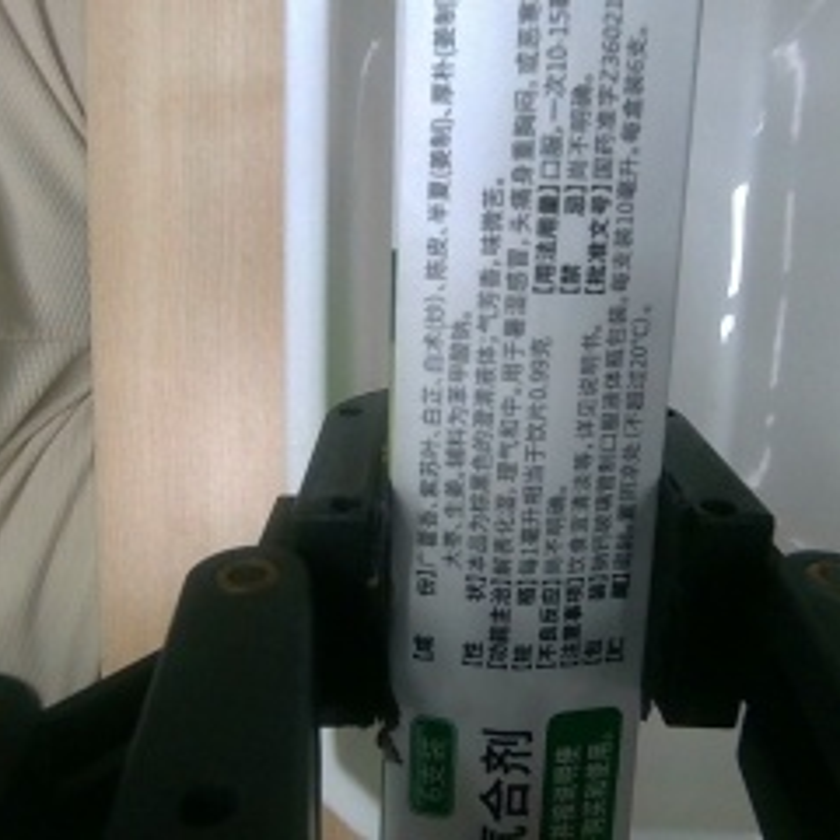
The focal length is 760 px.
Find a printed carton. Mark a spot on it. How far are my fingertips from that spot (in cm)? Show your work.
Where the fingertips would meet: pixel (482, 463), depth: about 11.2 cm
Printed carton: pixel (540, 264), depth: about 7.6 cm
Ahead = object depth - fingertip depth = 7.6 - 11.2 = -3.6 cm
Right of the fingertips: about 0.3 cm
Down from the fingertips: about -2.2 cm
Total distance = sqrt(ahead^2 + right^2 + down^2) = sqrt((-3.6)^2 + 0.3^2 + (-2.2)^2) = 4.2 cm
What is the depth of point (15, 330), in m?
0.31
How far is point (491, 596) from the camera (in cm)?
8.2
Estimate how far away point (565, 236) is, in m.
0.07
